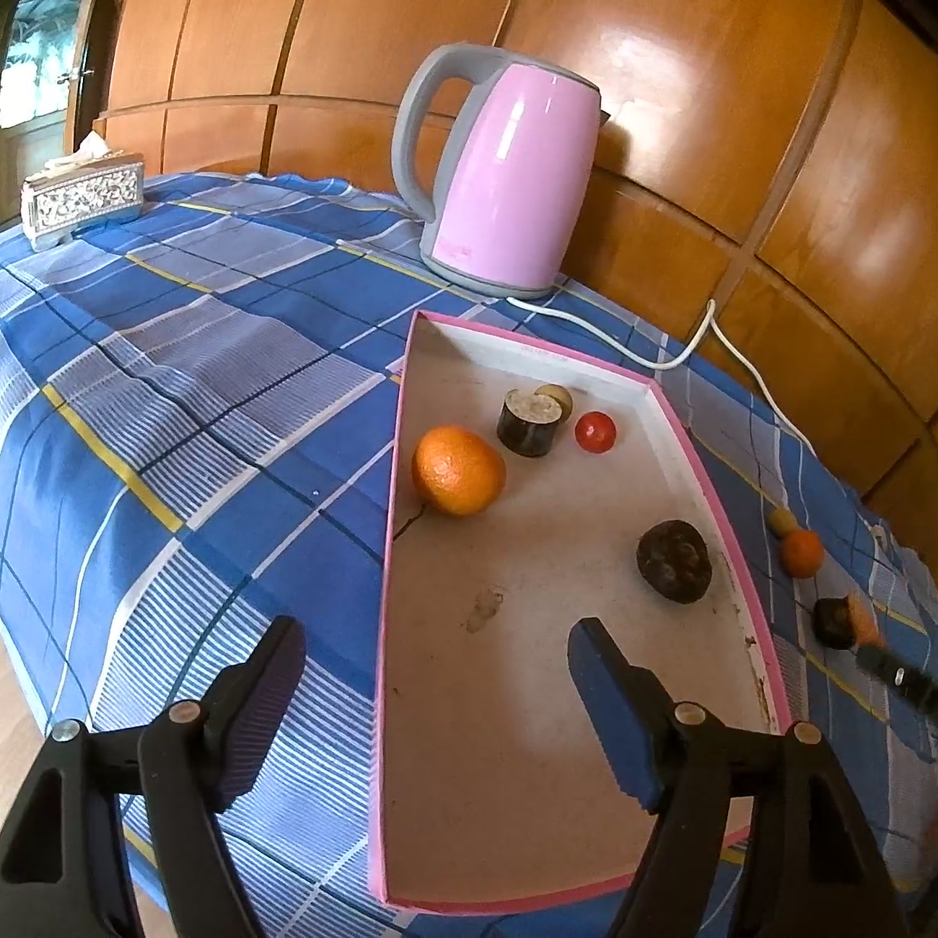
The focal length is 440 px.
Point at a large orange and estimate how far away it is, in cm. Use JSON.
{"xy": [458, 470], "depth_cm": 17.2}
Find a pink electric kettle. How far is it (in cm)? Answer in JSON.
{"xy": [506, 172], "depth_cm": 29.2}
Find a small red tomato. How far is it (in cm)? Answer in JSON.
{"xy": [594, 431], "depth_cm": 24.2}
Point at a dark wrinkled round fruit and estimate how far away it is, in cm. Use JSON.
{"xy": [674, 559], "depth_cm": 18.8}
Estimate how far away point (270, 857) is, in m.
0.12
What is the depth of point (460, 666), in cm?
15.4
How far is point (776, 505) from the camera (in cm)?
31.1
